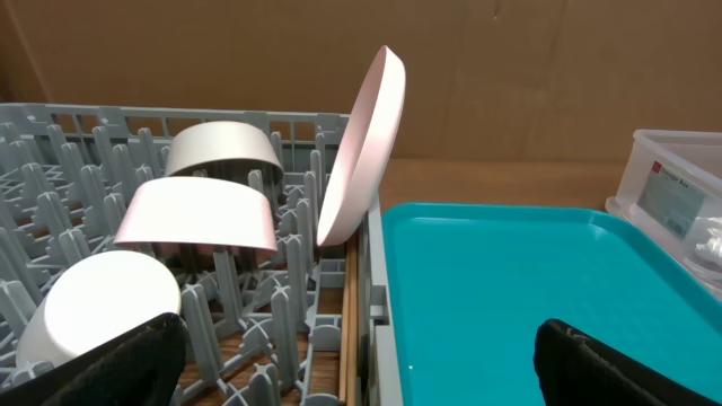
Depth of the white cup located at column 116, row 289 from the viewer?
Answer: About 17.8 cm
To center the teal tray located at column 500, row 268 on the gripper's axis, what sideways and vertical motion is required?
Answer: Right 14.2 cm, down 15.2 cm
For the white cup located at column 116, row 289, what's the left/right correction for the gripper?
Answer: Left 12.0 cm
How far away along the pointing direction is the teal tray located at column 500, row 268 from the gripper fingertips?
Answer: About 23.7 cm
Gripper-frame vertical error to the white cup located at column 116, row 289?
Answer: Down 4.4 cm
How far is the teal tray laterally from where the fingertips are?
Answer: Right 14.2 cm
